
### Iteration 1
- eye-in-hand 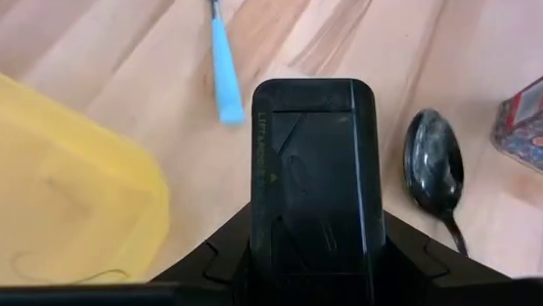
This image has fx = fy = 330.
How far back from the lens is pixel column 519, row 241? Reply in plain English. I'd say 7.9 in.
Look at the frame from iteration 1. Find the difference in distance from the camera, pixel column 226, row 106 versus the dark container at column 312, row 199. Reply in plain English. 5.0 in more distance.

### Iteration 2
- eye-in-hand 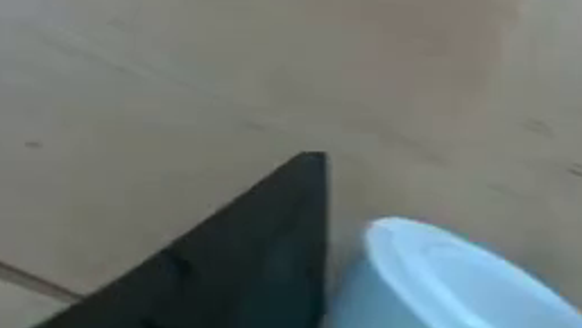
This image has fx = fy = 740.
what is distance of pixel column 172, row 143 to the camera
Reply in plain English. Pixel column 172, row 143 sits about 4.9 in away.

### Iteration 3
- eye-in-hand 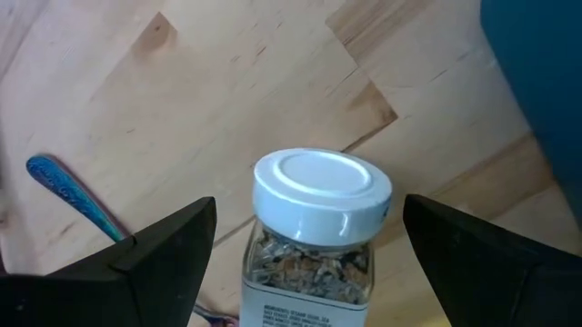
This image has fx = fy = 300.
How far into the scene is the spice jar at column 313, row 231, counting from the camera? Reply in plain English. Its depth is about 3.3 in.
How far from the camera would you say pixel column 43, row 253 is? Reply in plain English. 6.7 in from the camera.
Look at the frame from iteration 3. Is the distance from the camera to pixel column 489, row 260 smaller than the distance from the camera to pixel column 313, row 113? yes
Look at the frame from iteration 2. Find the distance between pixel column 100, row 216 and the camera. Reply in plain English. Estimated at 5.1 in.
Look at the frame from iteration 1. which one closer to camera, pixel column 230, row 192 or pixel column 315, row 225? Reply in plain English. Pixel column 315, row 225 is nearer.
